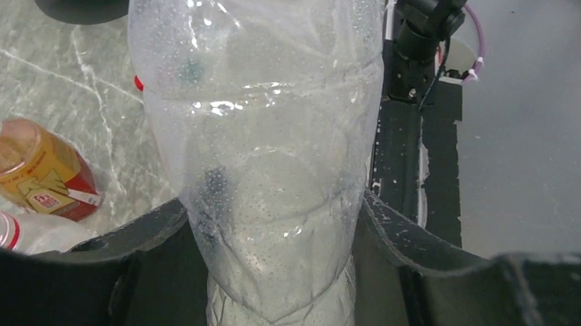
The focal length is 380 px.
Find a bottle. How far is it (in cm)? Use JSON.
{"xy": [17, 158], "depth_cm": 33.6}
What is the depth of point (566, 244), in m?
0.476
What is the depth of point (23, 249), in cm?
24.2
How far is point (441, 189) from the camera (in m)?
0.497
